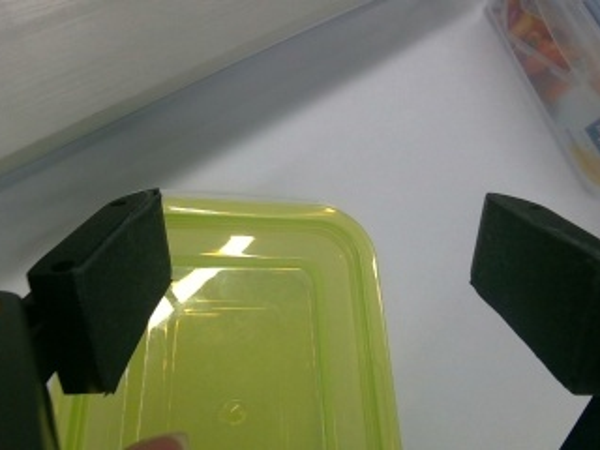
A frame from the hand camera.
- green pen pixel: Not visible.
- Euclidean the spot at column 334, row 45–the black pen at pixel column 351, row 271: Not in this picture.
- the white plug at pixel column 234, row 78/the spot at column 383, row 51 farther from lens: Not found.
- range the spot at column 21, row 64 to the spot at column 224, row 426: 199 mm.
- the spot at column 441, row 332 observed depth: 210 mm.
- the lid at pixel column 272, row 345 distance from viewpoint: 186 mm.
